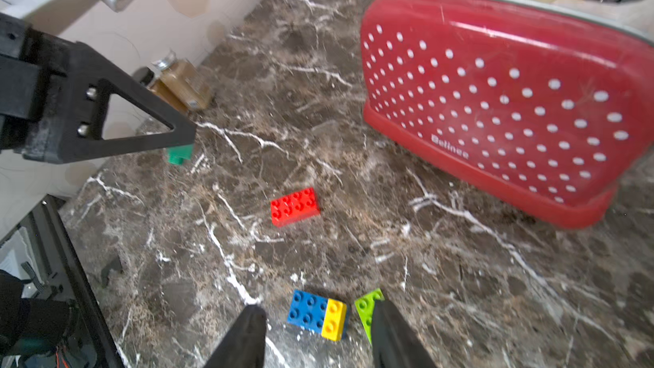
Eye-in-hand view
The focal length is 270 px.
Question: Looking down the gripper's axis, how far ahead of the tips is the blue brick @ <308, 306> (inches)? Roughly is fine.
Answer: 5in.

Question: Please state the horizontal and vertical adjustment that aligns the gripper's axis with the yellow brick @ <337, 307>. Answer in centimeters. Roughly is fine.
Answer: Right 2cm, then down 17cm.

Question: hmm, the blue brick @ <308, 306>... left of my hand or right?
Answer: Left.

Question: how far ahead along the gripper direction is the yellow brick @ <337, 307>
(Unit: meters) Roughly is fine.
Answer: 0.13m.

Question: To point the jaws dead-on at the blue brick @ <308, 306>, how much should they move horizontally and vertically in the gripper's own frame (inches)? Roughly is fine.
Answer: Left 1in, then down 7in.

